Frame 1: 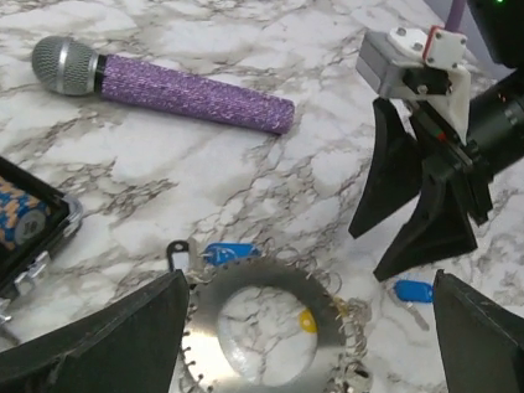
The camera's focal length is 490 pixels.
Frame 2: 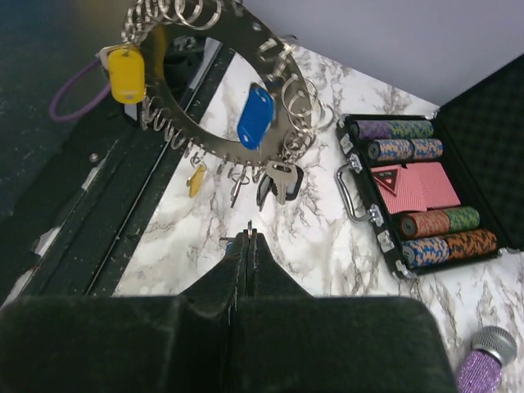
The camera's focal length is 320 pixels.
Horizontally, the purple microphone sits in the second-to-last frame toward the left.
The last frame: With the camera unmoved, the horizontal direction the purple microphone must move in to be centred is left.
